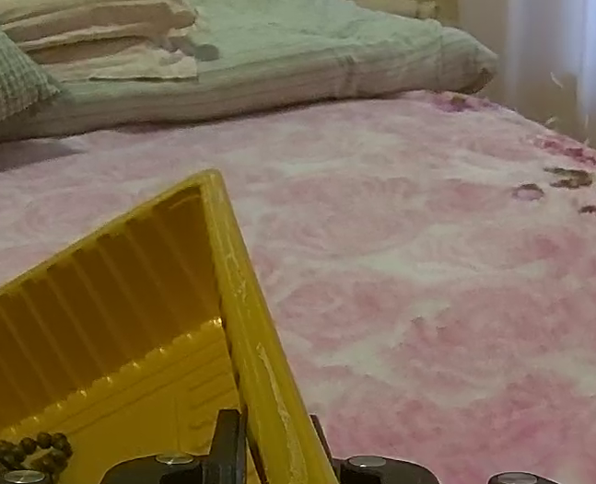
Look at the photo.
How much distance lies between pixel column 1, row 189 and pixel column 498, row 17, point to point in centimeters? Round it. Tell me briefly.
149 cm or so.
Which object has the greater depth, pixel column 412, row 75 or pixel column 289, row 328? Tell me briefly.
The more distant is pixel column 412, row 75.
In three-dimensional space, how far apart are pixel column 312, row 351 and pixel column 289, row 328 in centimeters? Round it. Tell me briefly.
My estimate is 4 cm.
Now determine: pixel column 498, row 17 or pixel column 11, row 44, which is farther from the camera? Tell me briefly.
Pixel column 498, row 17 is the more distant one.
When you look at this picture and think about how far things are from the camera, which would you say is nearer, pixel column 1, row 189 or pixel column 312, row 351? Tell me briefly.
The closer one is pixel column 312, row 351.
